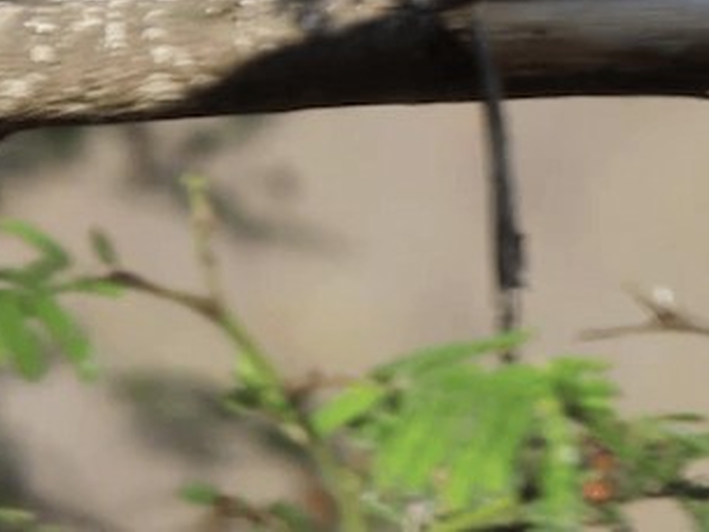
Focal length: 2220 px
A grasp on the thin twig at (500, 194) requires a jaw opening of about 0.3 cm.
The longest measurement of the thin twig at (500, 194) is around 5.2 cm.
